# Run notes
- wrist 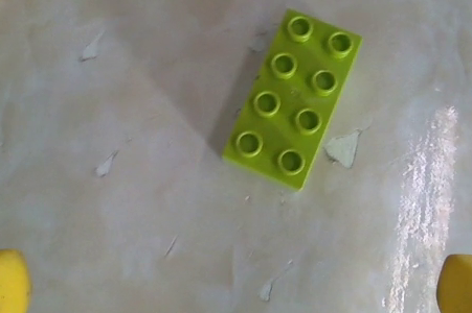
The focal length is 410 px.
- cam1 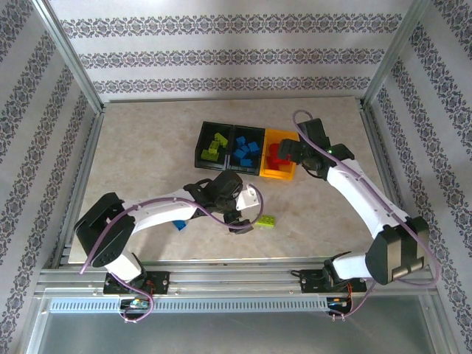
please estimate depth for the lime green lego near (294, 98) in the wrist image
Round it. 6 inches
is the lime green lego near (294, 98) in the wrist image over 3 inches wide No
